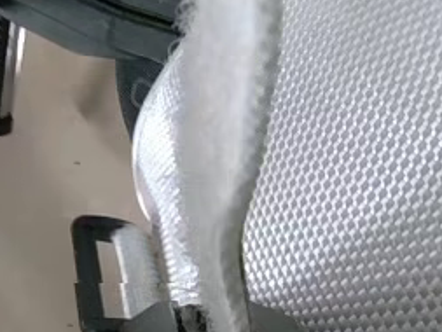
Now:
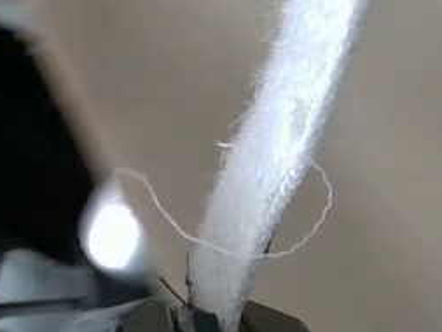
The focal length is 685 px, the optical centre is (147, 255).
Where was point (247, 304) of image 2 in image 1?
on the gripper
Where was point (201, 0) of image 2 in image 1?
out of view
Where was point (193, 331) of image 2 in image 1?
on the gripper
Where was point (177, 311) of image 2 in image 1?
on the gripper
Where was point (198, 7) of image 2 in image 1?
out of view
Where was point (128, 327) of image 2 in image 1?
on the gripper
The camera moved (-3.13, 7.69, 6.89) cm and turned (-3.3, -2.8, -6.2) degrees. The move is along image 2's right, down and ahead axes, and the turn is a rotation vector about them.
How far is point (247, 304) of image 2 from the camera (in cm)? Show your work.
Same point in image 1: it moves with the camera, so can't triangulate
Depth by eye ≈ 8.3 cm
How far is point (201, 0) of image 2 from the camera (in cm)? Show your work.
Same point in image 1: out of view, so can't triangulate
Depth by eye ≈ 15.0 cm
